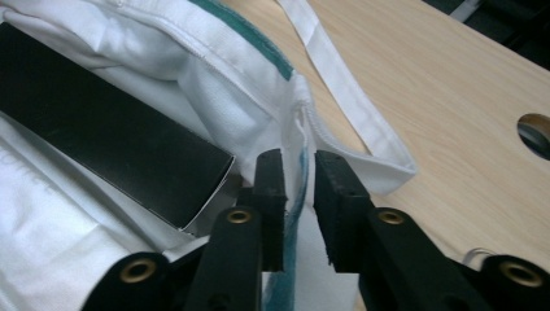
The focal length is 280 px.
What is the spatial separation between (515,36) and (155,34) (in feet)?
4.371

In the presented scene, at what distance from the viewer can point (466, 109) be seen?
0.257 m

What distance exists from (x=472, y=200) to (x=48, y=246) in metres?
0.293

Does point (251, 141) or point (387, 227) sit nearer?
point (387, 227)

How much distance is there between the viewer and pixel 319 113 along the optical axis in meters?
0.243

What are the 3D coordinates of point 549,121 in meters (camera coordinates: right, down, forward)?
(0.257, -0.033, 0.262)

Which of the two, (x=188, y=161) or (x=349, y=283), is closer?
(x=188, y=161)

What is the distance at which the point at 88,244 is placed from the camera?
16.3 cm

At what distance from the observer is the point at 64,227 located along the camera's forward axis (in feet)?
0.559

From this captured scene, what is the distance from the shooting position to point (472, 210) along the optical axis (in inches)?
8.45

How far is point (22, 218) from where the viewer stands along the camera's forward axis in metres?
0.169

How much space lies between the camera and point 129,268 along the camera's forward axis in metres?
0.058

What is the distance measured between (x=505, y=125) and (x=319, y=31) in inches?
7.50

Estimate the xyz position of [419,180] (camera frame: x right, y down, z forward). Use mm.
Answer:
(115, 19, 222)

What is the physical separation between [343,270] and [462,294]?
0.114 ft

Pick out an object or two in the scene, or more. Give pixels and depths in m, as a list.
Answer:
- bag fabric [29, 171]: 0.179 m

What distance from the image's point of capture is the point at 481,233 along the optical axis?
207 millimetres

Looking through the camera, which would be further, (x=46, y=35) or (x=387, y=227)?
(x=46, y=35)
